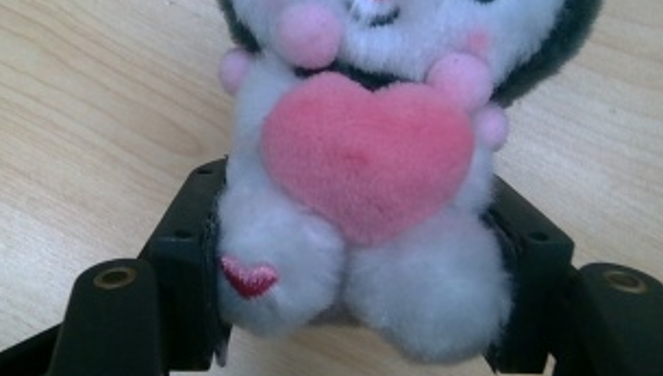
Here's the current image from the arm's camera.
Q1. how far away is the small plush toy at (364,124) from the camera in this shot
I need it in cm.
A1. 6.3 centimetres

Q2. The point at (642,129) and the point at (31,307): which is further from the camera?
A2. The point at (642,129)

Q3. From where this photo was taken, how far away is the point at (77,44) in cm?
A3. 15.5 centimetres

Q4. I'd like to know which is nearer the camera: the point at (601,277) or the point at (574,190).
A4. The point at (601,277)

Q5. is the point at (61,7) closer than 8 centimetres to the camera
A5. No

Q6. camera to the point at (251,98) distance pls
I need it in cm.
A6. 7.2 centimetres

